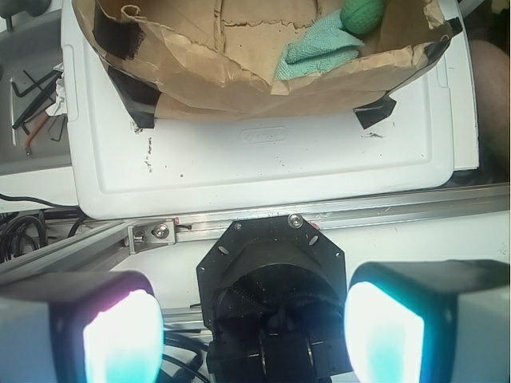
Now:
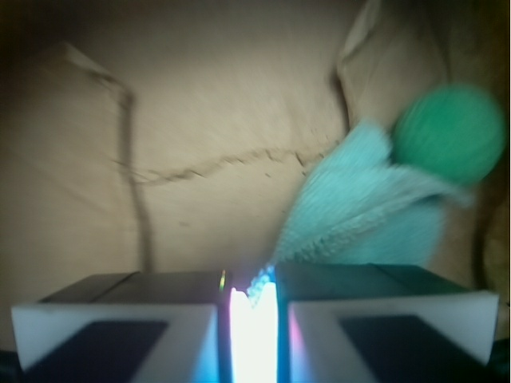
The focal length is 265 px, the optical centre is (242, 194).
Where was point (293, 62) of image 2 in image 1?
out of view
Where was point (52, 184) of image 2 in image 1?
[185, 20]
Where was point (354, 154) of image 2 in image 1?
[316, 24]
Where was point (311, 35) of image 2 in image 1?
out of view
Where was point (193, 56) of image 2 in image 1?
out of view
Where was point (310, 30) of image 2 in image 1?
out of view
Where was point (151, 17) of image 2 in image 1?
out of view
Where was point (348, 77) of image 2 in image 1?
out of view
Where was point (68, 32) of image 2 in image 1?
out of view
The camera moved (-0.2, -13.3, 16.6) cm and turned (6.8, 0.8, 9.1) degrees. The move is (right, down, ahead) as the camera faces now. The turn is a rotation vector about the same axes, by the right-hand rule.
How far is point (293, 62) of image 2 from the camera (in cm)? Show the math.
Same point in image 1: out of view, so can't triangulate
Estimated depth ≈ 11.9 cm
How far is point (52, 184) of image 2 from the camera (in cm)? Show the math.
Same point in image 1: (185, 20)
Lens distortion: too large to triangulate
Estimated depth ≈ 11.6 cm
